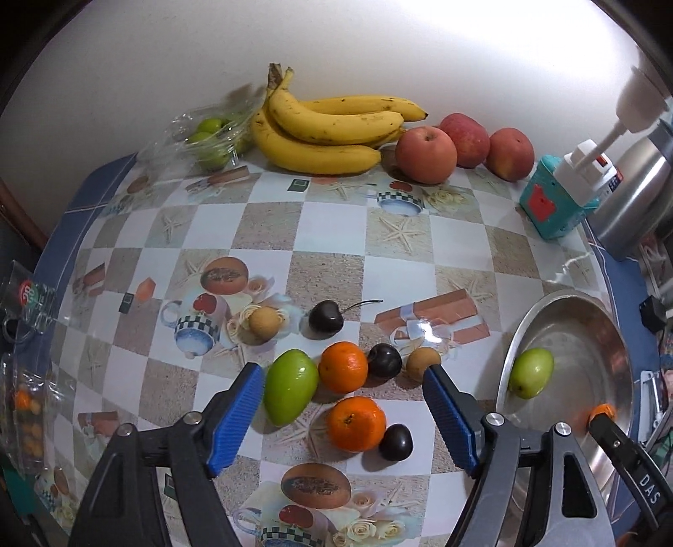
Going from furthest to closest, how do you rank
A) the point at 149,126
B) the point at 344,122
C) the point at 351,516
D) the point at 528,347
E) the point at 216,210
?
the point at 149,126 > the point at 216,210 > the point at 344,122 > the point at 528,347 > the point at 351,516

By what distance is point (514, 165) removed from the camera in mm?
262

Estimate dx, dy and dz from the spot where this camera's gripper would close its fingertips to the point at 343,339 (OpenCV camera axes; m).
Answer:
(0.002, 0.000, 0.077)

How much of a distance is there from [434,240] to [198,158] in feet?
1.040

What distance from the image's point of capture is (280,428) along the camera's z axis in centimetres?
17.8

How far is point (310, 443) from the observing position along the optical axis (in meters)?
0.174

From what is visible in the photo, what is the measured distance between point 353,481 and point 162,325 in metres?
0.225

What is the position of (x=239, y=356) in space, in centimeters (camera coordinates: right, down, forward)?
(-8.5, 5.1, 20.2)

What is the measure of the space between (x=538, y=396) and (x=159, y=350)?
1.201 feet

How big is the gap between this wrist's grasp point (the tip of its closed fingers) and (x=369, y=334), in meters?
0.082

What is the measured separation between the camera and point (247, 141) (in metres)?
0.294

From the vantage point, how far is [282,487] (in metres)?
0.157

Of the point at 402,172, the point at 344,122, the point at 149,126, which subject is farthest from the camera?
the point at 149,126

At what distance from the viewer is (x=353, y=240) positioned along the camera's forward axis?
0.242m

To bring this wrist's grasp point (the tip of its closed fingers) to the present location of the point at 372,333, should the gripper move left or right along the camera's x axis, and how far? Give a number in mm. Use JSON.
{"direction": "right", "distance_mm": 26}

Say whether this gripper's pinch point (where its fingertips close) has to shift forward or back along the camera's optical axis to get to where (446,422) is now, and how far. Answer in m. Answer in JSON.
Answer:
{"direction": "back", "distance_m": 0.047}

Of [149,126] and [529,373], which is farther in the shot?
[149,126]

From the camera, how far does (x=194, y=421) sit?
0.226ft

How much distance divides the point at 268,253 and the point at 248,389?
6.63 inches

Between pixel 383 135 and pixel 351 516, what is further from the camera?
pixel 383 135

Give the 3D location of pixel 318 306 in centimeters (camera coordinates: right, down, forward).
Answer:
(-1.8, 0.8, 20.1)

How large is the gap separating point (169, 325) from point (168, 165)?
275 millimetres

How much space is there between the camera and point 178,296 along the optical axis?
225 millimetres

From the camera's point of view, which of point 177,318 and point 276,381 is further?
point 177,318

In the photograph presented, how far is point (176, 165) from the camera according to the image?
31.4 cm

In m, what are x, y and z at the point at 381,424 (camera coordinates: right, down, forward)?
(0.027, 0.084, 0.153)

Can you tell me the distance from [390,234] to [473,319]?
0.114m
